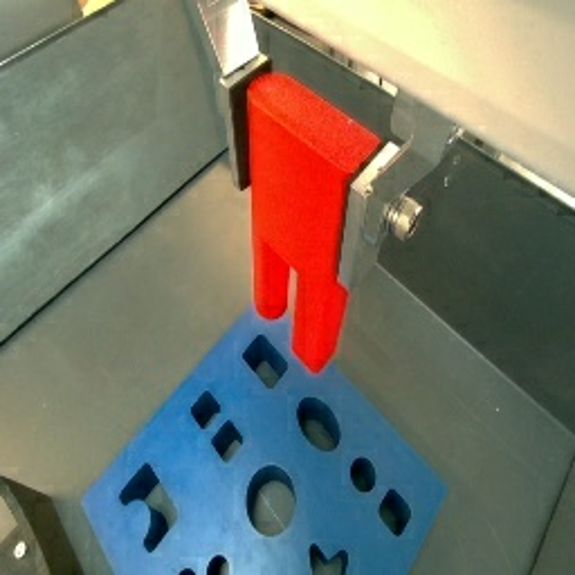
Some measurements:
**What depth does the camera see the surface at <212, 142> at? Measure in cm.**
56.2 cm

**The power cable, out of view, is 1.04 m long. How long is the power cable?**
The power cable is 1.04 m long.

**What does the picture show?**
A metal gripper holds a red two-pronged piece above a blue board with variously shaped holes, inside a grey bin.

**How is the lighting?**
Bright, with some glare

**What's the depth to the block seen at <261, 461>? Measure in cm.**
31.6 cm

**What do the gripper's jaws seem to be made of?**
They seem to be made of metal.

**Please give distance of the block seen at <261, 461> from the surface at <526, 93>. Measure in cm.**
29.9 cm

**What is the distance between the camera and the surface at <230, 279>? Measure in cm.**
46.4 cm

